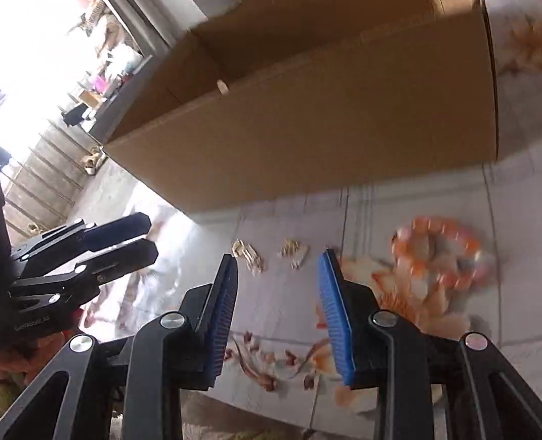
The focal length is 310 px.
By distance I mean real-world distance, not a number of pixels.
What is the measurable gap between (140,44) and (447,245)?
2020 millimetres

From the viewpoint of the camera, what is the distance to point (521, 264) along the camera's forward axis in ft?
0.411

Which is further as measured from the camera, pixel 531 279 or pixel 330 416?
pixel 330 416

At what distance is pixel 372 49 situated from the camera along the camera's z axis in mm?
116

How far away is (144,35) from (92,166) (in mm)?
1148

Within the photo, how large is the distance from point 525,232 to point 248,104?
173 mm

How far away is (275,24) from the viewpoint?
0.315 meters

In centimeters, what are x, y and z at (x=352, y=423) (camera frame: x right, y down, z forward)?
(4.4, 11.3, 14.0)

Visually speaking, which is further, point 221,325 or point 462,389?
point 221,325

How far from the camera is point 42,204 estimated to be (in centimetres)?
197.1

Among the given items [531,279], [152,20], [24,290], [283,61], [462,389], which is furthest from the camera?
[152,20]

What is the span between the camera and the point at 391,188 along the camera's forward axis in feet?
0.659

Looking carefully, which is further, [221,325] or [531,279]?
[531,279]

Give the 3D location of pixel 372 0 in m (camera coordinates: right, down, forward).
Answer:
(0.110, -0.233, 0.261)

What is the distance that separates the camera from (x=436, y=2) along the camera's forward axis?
204 millimetres

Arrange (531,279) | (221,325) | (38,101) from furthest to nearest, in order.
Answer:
(38,101)
(531,279)
(221,325)

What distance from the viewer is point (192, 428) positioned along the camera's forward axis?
0.223m

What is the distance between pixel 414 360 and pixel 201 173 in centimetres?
21.2

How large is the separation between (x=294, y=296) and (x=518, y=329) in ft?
0.463

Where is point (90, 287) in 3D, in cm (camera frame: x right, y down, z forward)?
(-10.3, 4.1, 15.5)

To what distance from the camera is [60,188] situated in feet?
6.888

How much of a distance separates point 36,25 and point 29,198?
1.436 metres

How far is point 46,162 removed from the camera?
198.5cm
